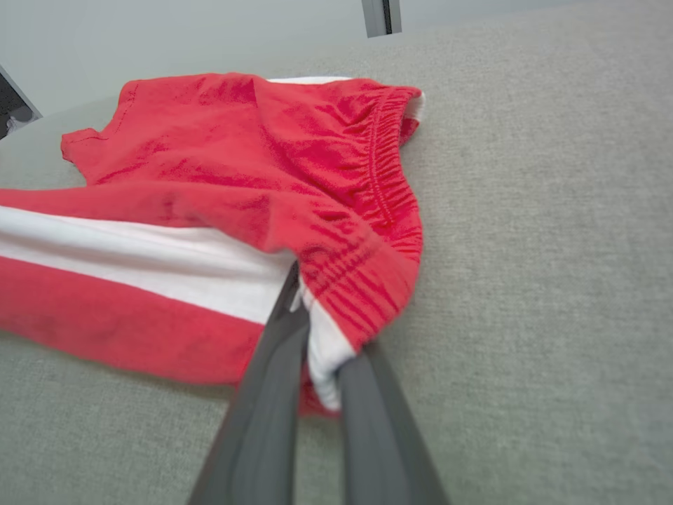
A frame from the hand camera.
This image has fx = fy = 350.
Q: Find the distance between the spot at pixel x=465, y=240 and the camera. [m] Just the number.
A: 0.15
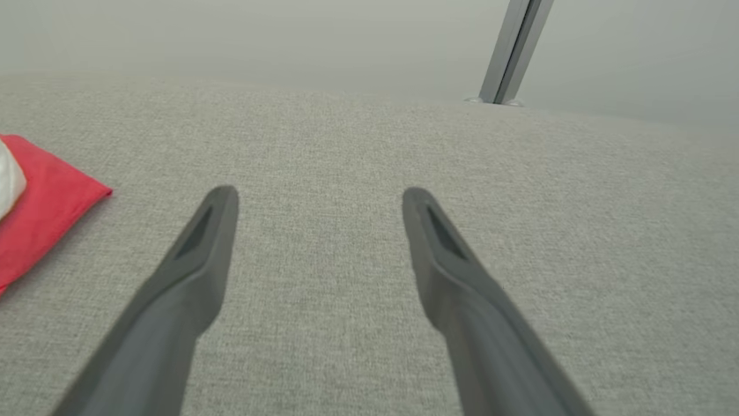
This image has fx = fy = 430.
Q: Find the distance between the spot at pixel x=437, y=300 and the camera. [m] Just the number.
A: 0.09
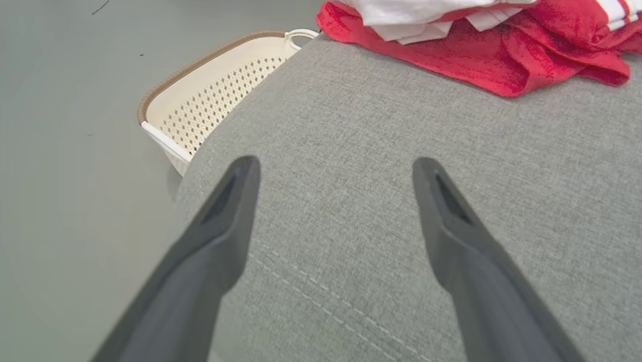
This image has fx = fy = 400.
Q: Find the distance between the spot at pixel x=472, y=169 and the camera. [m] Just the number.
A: 0.19
